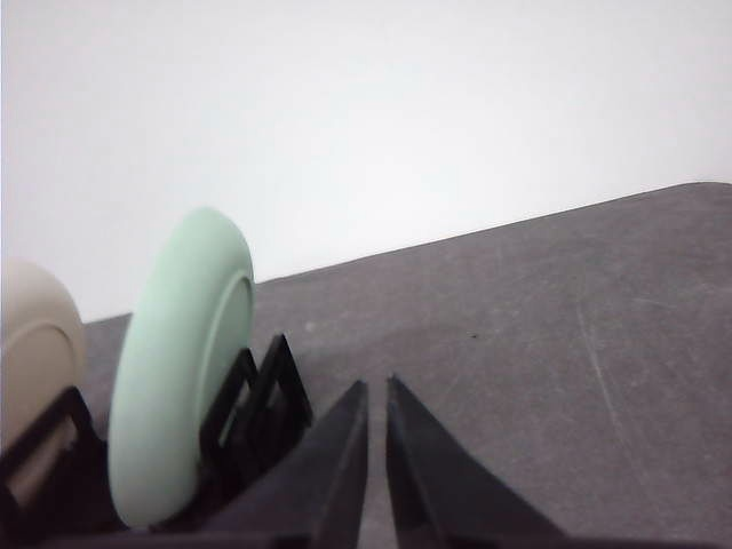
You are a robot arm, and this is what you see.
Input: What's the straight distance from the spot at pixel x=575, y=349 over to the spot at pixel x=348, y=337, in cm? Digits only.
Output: 22.1
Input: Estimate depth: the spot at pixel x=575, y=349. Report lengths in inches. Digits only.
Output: 16.4
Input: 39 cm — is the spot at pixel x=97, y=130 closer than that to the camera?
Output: No
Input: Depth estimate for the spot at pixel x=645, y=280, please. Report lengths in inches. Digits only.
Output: 19.3
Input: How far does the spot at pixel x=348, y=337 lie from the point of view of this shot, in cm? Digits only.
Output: 53.2
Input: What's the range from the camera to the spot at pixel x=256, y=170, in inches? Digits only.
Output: 27.2
